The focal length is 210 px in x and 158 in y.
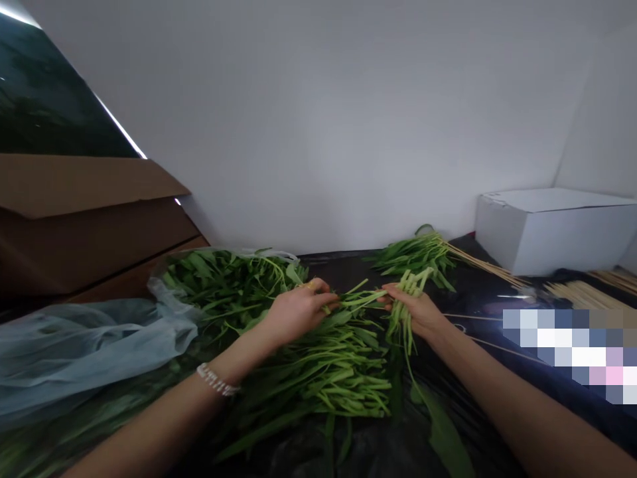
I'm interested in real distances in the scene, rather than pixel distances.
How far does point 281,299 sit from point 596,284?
606mm

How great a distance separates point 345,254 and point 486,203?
19.19 inches

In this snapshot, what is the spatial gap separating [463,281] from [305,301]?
1.318 ft

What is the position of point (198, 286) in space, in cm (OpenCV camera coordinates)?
(-25.5, 13.9, 49.6)

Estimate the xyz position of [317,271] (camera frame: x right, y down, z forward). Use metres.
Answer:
(0.005, 0.145, 0.706)

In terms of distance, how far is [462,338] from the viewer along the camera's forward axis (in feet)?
0.848

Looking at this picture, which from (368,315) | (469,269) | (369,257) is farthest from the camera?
(369,257)

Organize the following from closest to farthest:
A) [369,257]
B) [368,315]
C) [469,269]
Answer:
[368,315], [469,269], [369,257]

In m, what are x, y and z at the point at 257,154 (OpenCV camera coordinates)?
(-0.359, -0.684, 1.369)

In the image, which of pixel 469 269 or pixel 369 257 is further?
pixel 369 257

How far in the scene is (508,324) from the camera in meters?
0.296

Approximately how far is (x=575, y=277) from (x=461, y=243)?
0.294m

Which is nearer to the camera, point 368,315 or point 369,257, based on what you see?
point 368,315

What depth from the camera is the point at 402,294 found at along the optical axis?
333 mm

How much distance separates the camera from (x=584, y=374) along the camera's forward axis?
22.8 cm

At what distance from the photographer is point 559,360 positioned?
9.75 inches

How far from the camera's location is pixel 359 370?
1.002 ft

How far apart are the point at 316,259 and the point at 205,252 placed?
1.162 ft

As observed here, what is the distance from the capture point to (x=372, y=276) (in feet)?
1.913

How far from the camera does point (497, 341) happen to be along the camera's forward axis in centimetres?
29.6

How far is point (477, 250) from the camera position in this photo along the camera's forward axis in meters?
0.585

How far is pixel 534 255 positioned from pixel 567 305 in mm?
133

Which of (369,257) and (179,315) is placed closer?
(179,315)
